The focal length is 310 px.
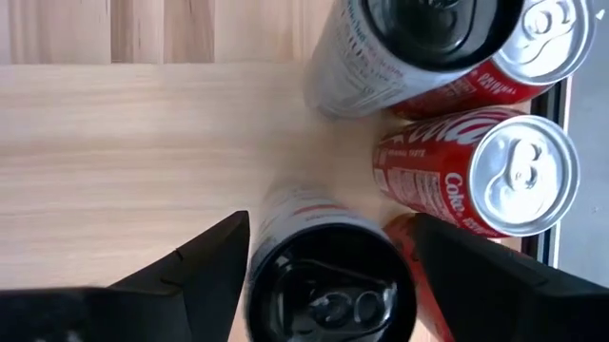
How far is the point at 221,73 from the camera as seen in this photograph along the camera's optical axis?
0.237m

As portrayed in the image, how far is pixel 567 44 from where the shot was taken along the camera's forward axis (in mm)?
136

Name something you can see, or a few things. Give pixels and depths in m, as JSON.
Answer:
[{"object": "tall silver can", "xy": [327, 275], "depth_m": 0.088}, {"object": "shelf board", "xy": [133, 151], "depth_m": 0.233}]

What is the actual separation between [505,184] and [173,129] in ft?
0.720

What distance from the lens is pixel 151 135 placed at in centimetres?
23.4

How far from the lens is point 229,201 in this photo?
24.5 cm

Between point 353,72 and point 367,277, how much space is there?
7.7 centimetres

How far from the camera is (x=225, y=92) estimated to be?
23.8 centimetres

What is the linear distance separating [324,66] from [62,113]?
203mm

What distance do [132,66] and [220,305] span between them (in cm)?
21.9

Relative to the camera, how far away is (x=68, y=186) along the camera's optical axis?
0.752 ft

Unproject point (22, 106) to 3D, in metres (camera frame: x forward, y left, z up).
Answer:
(0.222, 0.209, 0.047)

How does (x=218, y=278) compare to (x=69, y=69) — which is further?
(x=69, y=69)

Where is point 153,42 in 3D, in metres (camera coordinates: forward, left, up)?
(0.271, 0.139, 0.114)

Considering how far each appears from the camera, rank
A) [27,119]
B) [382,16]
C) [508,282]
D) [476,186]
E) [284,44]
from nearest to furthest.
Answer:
1. [508,282]
2. [382,16]
3. [476,186]
4. [27,119]
5. [284,44]

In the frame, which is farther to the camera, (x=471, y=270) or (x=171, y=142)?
(x=171, y=142)

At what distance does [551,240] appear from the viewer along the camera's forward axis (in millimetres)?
313

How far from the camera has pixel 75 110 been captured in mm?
227
